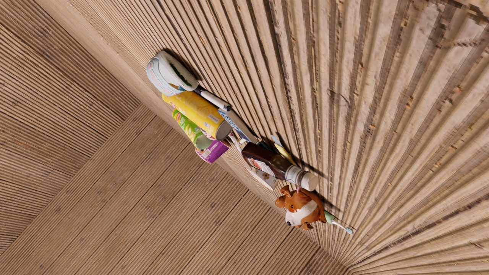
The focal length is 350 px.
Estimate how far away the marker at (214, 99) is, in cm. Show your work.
Edge pixels: (196, 88), (230, 109)
Real size parallel to the image plane: about 9.6 cm
Size in the image = sqrt((230 - 196)^2 + (109 - 88)^2) = 40 px
Depth = focal length * real size / size in the image = 350 * 9.6 / 40 = 84.0 cm
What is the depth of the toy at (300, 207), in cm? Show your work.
Edge pixels: (275, 204), (323, 204)
Real size parallel to the image plane: about 13.7 cm
Size in the image = 323 - 275 = 48 px
Depth = focal length * real size / size in the image = 350 * 13.7 / 48 = 99.9 cm
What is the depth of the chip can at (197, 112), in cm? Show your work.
Edge pixels: (163, 94), (221, 140)
Real size parallel to the image plane: about 20.0 cm
Size in the image = sqrt((221 - 163)^2 + (140 - 94)^2) = 74 px
Depth = focal length * real size / size in the image = 350 * 20.0 / 74 = 94.6 cm
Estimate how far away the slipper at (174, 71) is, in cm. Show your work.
Edge pixels: (156, 53), (193, 90)
Real size parallel to the image plane: about 12.6 cm
Size in the image = sqrt((193 - 156)^2 + (90 - 53)^2) = 52 px
Depth = focal length * real size / size in the image = 350 * 12.6 / 52 = 84.8 cm
